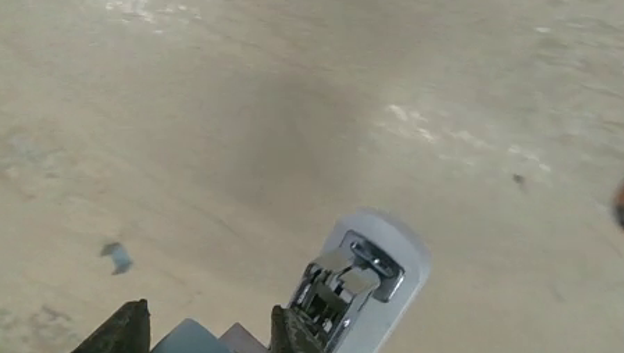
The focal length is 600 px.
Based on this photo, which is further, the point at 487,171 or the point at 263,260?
the point at 263,260

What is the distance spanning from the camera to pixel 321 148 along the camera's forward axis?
24.0 cm

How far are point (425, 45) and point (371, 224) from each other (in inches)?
3.12

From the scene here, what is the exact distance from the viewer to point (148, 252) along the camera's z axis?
0.278 meters

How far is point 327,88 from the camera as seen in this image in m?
0.227

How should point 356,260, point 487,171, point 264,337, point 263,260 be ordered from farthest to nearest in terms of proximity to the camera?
point 264,337, point 263,260, point 487,171, point 356,260

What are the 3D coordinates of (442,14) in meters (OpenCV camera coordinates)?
(0.043, -0.054, 0.210)

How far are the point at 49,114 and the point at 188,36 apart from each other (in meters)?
0.073

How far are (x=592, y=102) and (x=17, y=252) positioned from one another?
10.32 inches

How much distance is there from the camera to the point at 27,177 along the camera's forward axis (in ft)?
0.855

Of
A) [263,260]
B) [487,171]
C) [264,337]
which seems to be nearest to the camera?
[487,171]

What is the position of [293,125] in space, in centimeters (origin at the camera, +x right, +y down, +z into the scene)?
(-0.8, -1.9, 23.6)

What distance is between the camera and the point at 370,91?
0.741ft

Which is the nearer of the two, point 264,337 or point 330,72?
point 330,72

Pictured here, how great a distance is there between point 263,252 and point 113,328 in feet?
0.507

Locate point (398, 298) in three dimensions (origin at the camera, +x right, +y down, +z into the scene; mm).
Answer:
(23, 33, 165)

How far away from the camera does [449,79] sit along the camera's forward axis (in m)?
0.221

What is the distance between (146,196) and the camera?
26.0 cm

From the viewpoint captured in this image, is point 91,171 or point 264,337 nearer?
point 91,171

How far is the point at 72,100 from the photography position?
23.8 cm

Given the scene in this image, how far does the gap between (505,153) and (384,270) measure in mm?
95

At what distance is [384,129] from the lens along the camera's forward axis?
0.766ft

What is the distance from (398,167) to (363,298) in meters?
0.093
